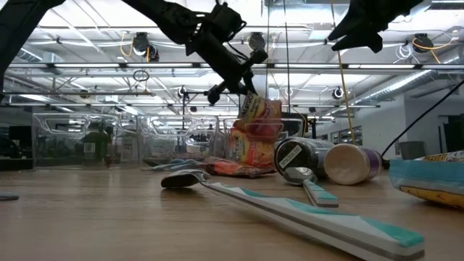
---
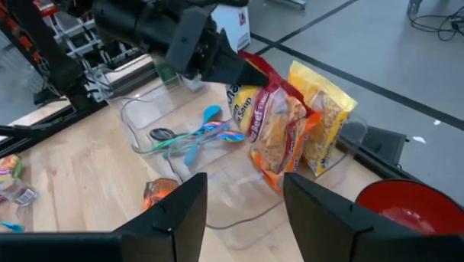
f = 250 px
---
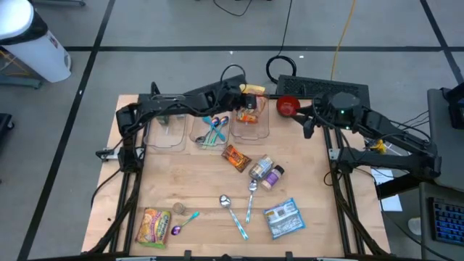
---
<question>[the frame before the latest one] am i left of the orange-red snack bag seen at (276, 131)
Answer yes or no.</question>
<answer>Yes</answer>
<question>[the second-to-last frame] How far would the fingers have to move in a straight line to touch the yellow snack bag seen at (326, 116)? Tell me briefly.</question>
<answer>26.9 cm, roughly.</answer>
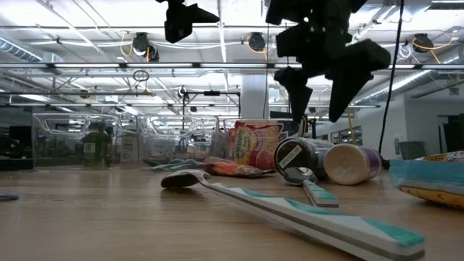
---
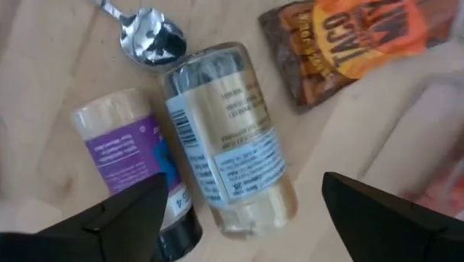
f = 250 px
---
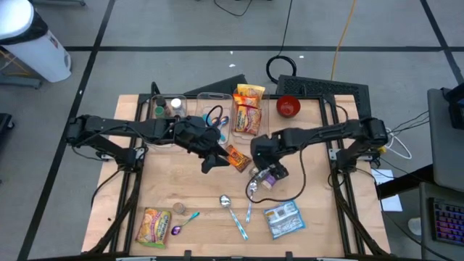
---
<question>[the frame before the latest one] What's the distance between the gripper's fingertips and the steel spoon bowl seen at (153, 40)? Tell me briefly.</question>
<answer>11.1 cm, roughly.</answer>
